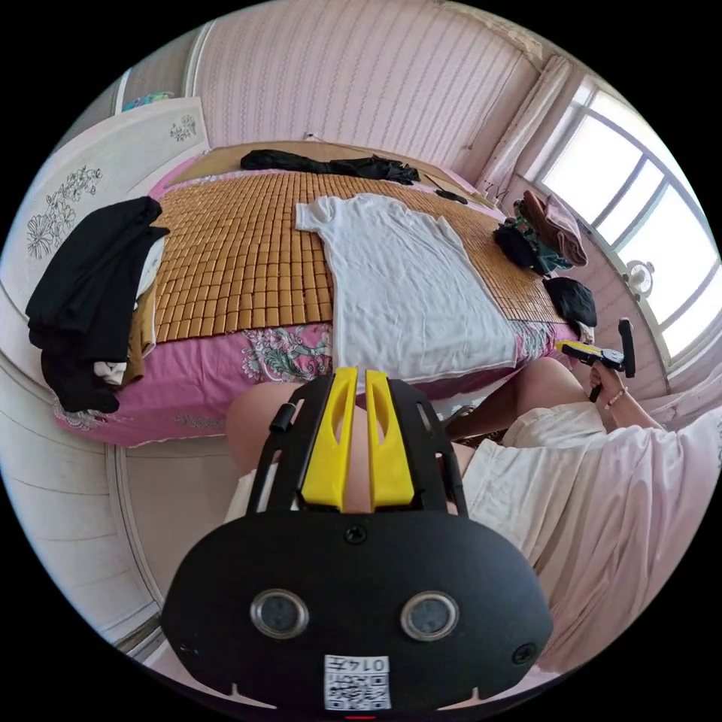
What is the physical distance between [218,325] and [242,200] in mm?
584

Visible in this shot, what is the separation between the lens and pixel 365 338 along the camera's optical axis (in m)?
0.411

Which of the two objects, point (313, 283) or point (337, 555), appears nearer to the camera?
point (337, 555)

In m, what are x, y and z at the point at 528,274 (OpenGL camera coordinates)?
(0.825, 0.465, -0.806)

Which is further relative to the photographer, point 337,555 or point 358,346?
point 358,346

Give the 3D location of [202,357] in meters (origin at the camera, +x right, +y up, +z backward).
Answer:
(-0.295, 0.019, -0.323)

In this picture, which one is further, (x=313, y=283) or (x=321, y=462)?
(x=313, y=283)

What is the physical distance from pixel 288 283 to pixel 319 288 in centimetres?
6.9

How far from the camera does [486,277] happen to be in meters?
0.643

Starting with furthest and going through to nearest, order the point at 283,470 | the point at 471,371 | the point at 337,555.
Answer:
the point at 471,371, the point at 283,470, the point at 337,555

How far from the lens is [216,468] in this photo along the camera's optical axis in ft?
2.175

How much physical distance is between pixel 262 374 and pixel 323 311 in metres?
0.170

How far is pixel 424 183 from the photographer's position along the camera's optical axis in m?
1.034

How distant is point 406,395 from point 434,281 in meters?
0.534

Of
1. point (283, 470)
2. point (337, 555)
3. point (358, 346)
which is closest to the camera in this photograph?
point (337, 555)

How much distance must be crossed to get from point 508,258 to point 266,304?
1.078 metres

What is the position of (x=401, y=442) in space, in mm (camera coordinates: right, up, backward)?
(15, -29, -78)

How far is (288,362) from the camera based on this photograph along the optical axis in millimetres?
361

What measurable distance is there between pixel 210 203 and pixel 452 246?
0.927m

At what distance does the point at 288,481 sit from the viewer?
62 millimetres

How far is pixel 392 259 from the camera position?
53.5 centimetres

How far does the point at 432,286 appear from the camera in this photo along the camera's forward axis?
0.527 m

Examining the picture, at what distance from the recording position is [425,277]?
0.538 metres
